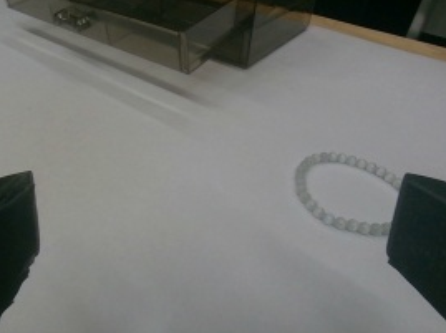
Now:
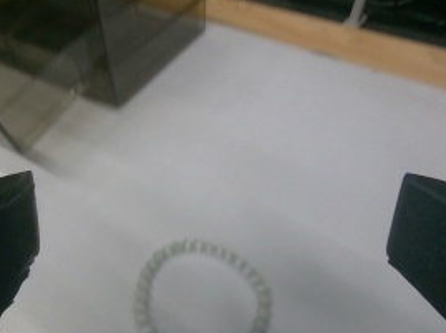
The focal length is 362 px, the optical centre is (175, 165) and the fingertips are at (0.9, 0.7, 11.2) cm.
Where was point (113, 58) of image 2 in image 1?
[256, 20]
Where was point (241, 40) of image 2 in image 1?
[342, 38]
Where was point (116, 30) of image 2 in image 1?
out of view
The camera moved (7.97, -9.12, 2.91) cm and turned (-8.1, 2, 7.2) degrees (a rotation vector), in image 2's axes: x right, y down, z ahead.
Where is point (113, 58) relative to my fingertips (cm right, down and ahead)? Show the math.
In image 1: (256, 20)
Lens distortion: small
Corrected for the turn = (256, 20) rotated by (8.1, -2, -7.2) degrees = (225, -51)
Shift in x = 225 - 113 = 112 px
Pixels from centre = 225 - 175 = 50 px
Depth = (focal length * move right - pixels from centre * move ahead) / shift = (362 * 7.97 - 50 * 2.91) / 112 = (2885.14 - 145.5) / 112 = 2739.64 / 112 = 24.5 cm
Right of the camera = (x - centre x) * depth / focal length = (113 - 175) * 24.5 / 362 = -4.2 cm
Down from the camera = (y - centre y) * depth / focal length = (58 - 165) * 24.5 / 362 = -7.2 cm
Offset = (right, down, depth) - fingertips = (-4.2, -7.2, 24.5) - (0.9, 0.7, 11.2) = (-5.1, -7.9, 13.3) cm
If I closed now, would that point be between the fingertips? no
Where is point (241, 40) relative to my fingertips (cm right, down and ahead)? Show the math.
In image 1: (342, 38)
Lens distortion: small
Corrected for the turn = (342, 38) rotated by (8.1, -2, -7.2) degrees = (316, -41)
Shift in y = -41 - 40 = -81 px
Pixels from centre = -41 - 165 = -206 px
Depth = (focal length * move down - pixels from centre * move ahead) / shift = (362 * (-9.12) - (-206) * 2.91) / (-81) = (-3301.44 - (-599.46)) / (-81) = -2701.98 / (-81) = 33.4 cm
Right of the camera = (x - centre x) * depth / focal length = (241 - 175) * 33.4 / 362 = 6.1 cm
Down from the camera = (y - centre y) * depth / focal length = (40 - 165) * 33.4 / 362 = -11.5 cm
Offset = (right, down, depth) - fingertips = (6.1, -11.5, 33.4) - (0.9, 0.7, 11.2) = (5.2, -12.2, 22.2) cm
If I closed now, would that point be between the fingertips? no
